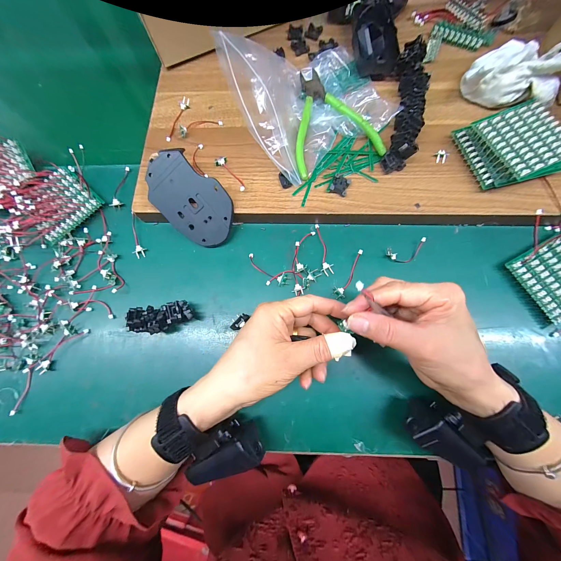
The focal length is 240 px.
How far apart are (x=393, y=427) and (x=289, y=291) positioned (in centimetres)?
17.7

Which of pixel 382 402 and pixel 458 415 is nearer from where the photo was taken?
pixel 458 415

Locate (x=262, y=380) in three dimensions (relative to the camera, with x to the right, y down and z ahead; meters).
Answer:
(-0.013, 0.073, 0.175)

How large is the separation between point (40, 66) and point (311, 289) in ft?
9.399

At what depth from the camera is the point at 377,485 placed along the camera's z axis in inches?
12.39

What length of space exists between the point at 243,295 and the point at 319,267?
0.097 meters

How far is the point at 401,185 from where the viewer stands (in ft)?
0.926

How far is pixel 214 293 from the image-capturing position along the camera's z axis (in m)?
0.287

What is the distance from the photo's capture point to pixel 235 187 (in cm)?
29.1

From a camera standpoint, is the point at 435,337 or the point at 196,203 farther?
the point at 196,203

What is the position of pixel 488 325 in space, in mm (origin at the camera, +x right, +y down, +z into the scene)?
(233, 50, 269)

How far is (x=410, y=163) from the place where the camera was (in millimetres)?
290

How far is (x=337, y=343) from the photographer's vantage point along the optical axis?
0.617 ft

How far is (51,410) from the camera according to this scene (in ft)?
0.852

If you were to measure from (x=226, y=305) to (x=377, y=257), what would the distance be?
0.190 metres

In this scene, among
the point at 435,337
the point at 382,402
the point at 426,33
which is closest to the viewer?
the point at 435,337

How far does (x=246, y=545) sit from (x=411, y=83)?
0.507m

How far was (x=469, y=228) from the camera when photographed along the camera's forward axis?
293 mm

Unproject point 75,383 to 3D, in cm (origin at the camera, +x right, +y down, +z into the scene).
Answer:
(-22.8, 11.4, 26.7)

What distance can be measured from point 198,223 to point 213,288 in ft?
0.258

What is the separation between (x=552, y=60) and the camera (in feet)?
0.844

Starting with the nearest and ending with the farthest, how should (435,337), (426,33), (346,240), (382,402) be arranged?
(435,337)
(382,402)
(346,240)
(426,33)

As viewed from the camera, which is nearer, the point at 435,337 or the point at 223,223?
the point at 435,337
